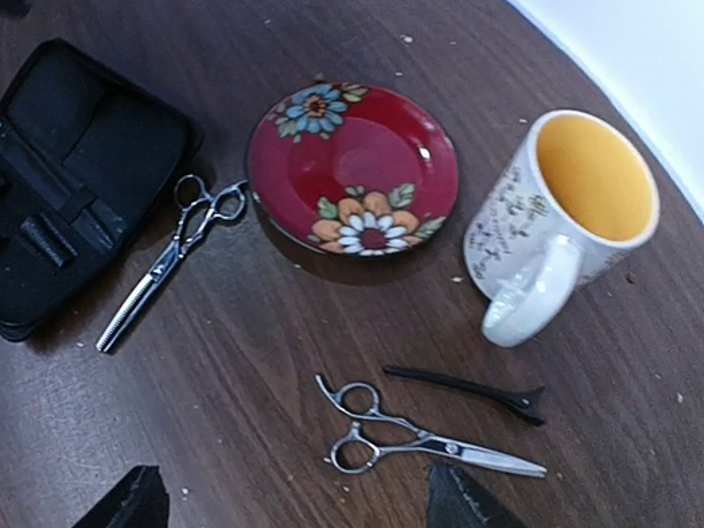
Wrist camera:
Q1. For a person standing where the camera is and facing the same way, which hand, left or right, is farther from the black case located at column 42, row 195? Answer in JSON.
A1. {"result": "right"}

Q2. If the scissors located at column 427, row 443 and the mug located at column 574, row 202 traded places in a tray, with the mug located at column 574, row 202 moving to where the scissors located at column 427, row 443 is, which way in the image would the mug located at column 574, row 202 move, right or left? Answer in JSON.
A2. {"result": "left"}

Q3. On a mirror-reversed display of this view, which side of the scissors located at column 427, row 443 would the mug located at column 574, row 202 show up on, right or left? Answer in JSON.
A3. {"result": "left"}

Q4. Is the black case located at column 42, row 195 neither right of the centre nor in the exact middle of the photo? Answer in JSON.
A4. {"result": "yes"}

